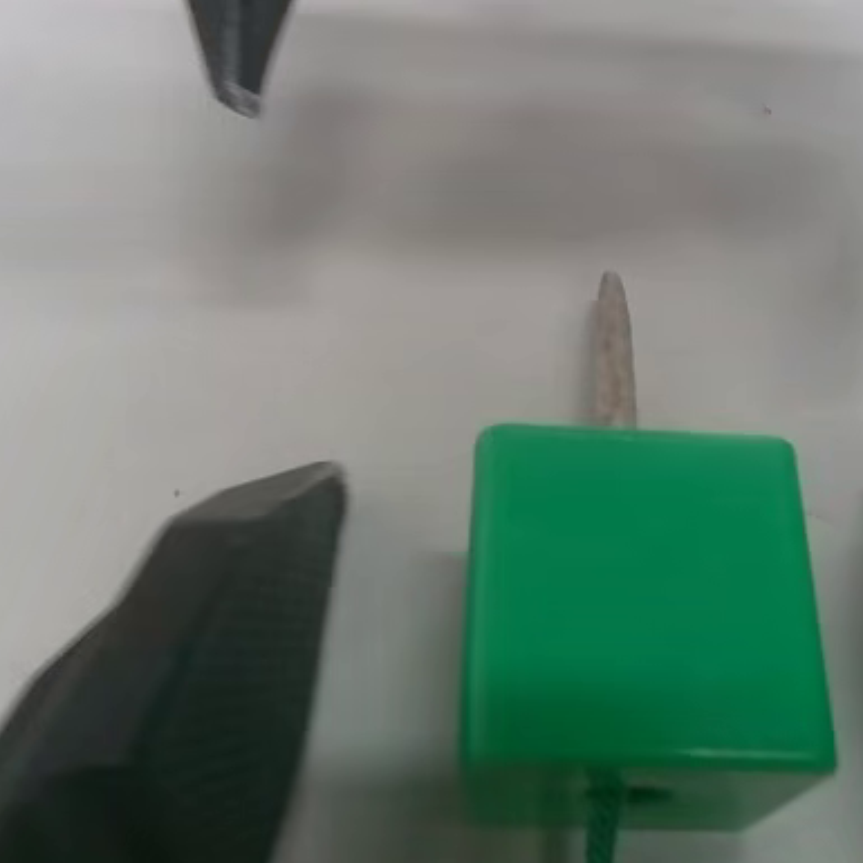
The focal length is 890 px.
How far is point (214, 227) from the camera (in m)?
0.12
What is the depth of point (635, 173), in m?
0.14
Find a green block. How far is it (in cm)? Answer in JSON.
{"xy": [644, 648], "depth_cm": 7.1}
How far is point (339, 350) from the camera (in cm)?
11.3
